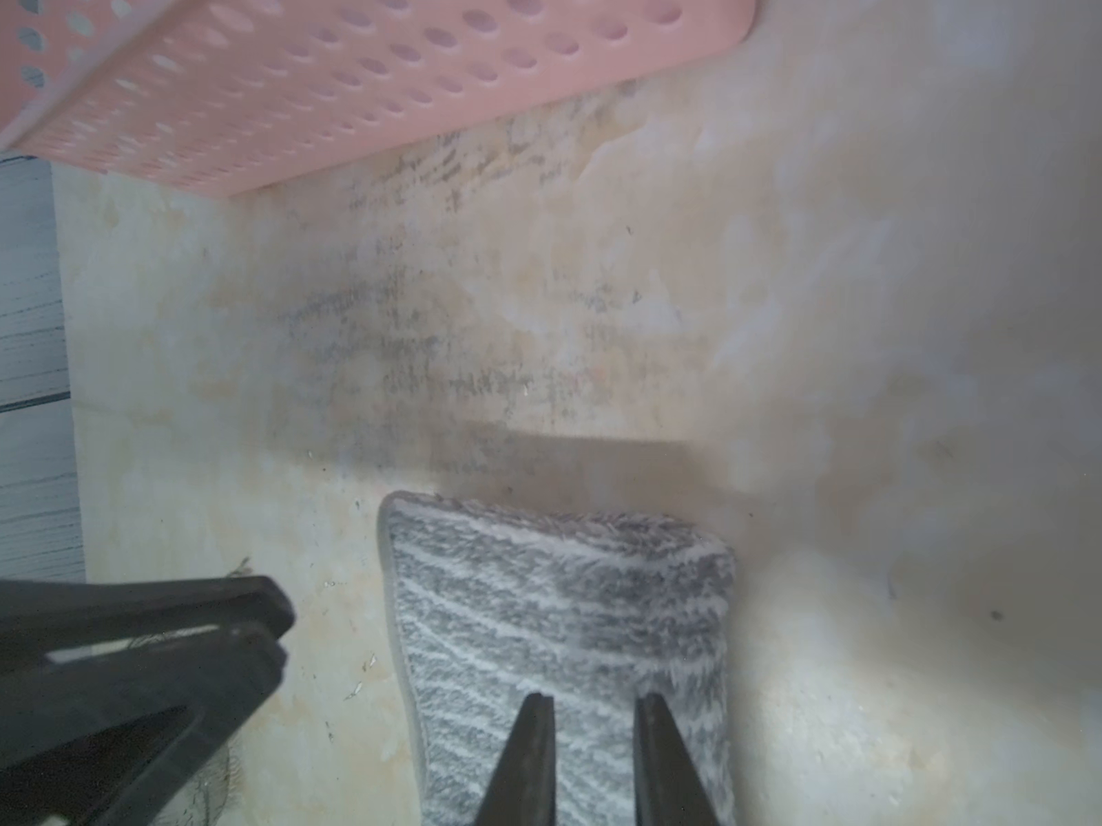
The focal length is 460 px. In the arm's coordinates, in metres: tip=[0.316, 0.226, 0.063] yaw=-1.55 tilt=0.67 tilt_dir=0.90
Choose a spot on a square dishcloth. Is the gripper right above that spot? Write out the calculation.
Square dishcloth: at (563, 608)
Spot straight below the gripper: (648, 655)
Error right in the picture ≈ -0.023 m
Error up in the picture ≈ 0.006 m
Picture right, in the arm's axes = (cos(yaw), sin(yaw)) = (cos(-1.55), sin(-1.55)) = (0.021, -1.000)
Picture up, in the arm's axes = (-sin(yaw), cos(yaw)) = (1.000, 0.021)
Move = error right × picture right + error up × picture up = -0.023 × (0.021, -1.000) + 0.006 × (1.000, 0.021) = (0.006, 0.023) m
Goal = tip + move = (0.316, 0.226) + (0.006, 0.023) = (0.322, 0.249) m
Distance to move = √(0.006² + 0.023²) = 0.024 m
Lined up (within 0.02 m)? 0.024 ≥ 0.02, so no
